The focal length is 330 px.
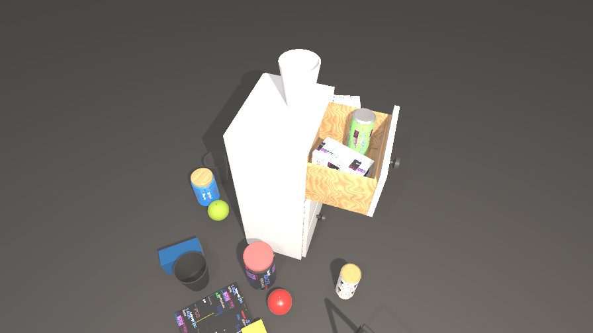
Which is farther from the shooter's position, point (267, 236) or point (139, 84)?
point (139, 84)

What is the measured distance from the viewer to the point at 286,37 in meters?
1.818

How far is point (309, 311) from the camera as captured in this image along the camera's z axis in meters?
0.919

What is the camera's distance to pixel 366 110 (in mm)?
763

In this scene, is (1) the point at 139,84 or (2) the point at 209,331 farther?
(1) the point at 139,84

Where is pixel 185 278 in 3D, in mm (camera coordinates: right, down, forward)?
(-317, 321, 951)

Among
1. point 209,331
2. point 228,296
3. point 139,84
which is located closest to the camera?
point 209,331

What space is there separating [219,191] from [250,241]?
23.9 cm

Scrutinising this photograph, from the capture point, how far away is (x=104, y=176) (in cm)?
120.6

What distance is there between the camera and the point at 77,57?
66.03 inches

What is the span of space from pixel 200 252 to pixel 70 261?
40.8cm

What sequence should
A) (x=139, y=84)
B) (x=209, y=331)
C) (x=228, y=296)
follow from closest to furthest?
(x=209, y=331) → (x=228, y=296) → (x=139, y=84)

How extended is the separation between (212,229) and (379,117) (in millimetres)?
636

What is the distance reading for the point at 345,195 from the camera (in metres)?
0.713

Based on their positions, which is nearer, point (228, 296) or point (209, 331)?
point (209, 331)

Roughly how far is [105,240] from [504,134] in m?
1.536

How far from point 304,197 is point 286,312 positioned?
354mm

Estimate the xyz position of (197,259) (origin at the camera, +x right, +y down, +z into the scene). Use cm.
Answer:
(-28.1, 26.4, 94.4)

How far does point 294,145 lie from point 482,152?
973 mm

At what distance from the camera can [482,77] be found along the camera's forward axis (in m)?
1.613

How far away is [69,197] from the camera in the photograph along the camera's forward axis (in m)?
1.146

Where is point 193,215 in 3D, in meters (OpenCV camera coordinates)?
(-0.343, 0.162, 1.108)

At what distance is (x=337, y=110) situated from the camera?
807mm
